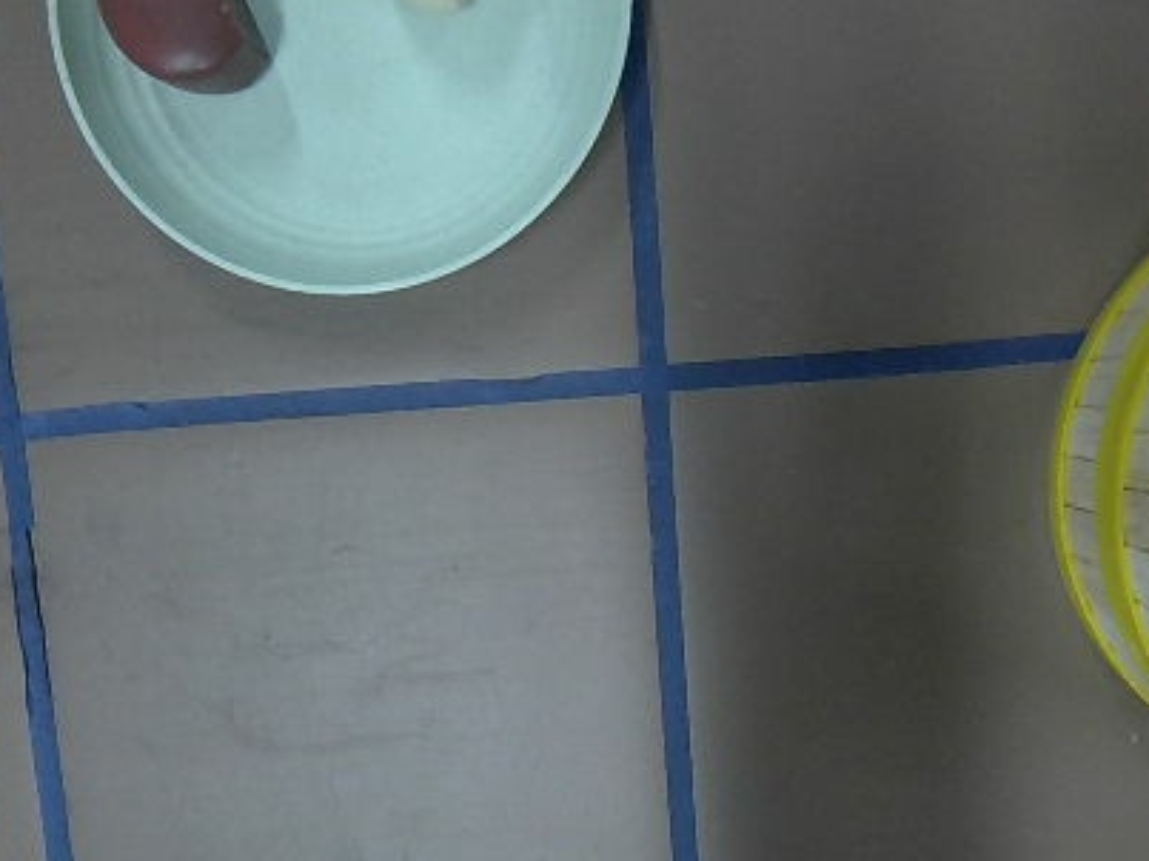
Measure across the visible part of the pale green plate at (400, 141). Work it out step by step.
Actual size ~ 19.4 cm
Edge pixels: (58, 64), (620, 64)
Size in pixels = 620 - 58 = 562 px
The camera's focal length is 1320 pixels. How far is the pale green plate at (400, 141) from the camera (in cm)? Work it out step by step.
Distance from the camera = focal length * actual size / size in pixels = 1320 * 19.4 / 562 = 45.6 cm
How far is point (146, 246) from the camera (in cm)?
48.5
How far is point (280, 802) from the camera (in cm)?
50.8
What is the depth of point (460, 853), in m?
0.508
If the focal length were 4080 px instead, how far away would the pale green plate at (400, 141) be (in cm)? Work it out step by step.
Distance from the camera = focal length * actual size / size in pixels = 4080 * 19.4 / 562 = 140.8 cm
